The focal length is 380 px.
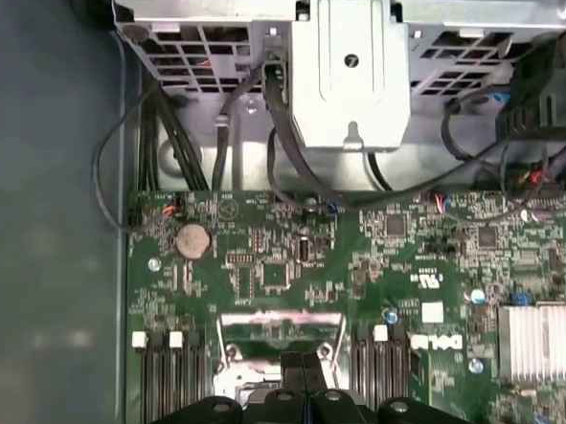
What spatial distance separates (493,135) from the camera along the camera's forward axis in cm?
25.5

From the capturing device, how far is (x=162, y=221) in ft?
0.749

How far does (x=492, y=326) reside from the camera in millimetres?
234

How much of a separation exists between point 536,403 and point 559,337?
44mm

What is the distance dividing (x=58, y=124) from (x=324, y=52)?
0.112m

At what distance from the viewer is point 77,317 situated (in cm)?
17.1

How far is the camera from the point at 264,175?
9.69 inches

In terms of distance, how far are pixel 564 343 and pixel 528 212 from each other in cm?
8.0

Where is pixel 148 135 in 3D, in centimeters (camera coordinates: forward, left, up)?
(24.4, 8.7, 5.0)

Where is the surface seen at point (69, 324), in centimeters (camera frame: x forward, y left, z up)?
(16.4, 9.4, -5.0)

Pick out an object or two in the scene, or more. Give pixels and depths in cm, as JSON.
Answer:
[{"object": "metal drive cage", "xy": [348, 62], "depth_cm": 15.5}, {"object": "ribbed silver heatsink", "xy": [539, 340], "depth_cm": 22.5}]

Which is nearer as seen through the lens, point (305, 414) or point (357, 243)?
point (305, 414)

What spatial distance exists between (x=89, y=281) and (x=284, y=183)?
12.5cm

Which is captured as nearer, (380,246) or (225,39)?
(225,39)

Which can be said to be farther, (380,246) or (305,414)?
(380,246)

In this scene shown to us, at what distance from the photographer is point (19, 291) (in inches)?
5.04

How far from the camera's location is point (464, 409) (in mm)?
231

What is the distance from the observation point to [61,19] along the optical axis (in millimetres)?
155
